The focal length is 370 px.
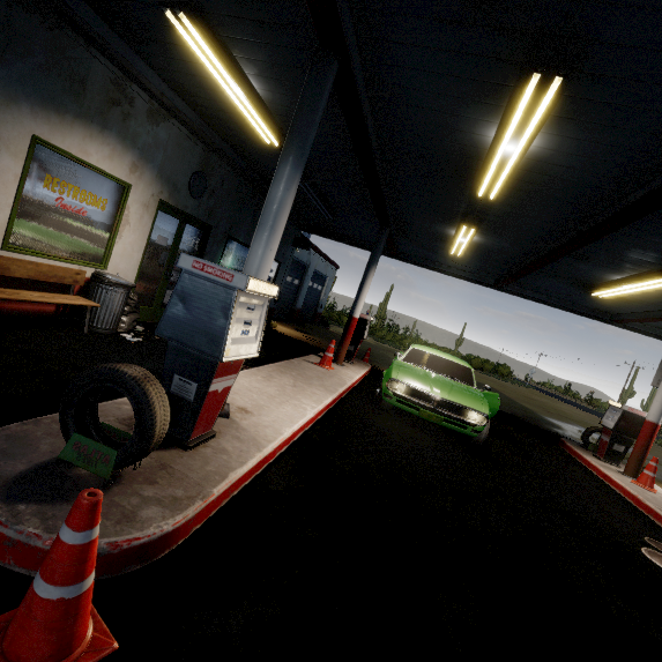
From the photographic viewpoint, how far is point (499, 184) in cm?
526

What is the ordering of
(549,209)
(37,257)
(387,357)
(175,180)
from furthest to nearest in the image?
(387,357) → (175,180) → (549,209) → (37,257)

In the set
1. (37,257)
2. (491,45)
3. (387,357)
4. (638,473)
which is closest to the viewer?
(491,45)

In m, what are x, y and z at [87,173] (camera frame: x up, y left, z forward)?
(2.44, 3.79, 5.59)

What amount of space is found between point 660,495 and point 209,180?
1184cm

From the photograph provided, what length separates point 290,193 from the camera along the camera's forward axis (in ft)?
12.5

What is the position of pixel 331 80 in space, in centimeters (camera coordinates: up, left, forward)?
(257, 0, 375)

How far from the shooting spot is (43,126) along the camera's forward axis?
15.6 feet

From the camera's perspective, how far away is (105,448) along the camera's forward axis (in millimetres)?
2302

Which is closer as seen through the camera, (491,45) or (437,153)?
(491,45)

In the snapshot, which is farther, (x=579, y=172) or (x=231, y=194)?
(x=231, y=194)

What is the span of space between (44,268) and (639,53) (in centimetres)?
707

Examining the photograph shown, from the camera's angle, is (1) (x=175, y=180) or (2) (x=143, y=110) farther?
(1) (x=175, y=180)

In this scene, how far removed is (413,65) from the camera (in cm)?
377

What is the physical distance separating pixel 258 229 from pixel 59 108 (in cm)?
366

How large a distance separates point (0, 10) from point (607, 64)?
6.16m

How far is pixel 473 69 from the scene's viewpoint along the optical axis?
3570 millimetres

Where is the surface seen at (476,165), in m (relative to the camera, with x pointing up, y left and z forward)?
(2.40, -2.11, 5.40)

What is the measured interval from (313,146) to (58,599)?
6863mm

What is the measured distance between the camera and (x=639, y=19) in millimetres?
2605

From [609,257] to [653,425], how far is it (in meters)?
4.28

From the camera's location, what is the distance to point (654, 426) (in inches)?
339

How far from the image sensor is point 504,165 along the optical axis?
4909 mm
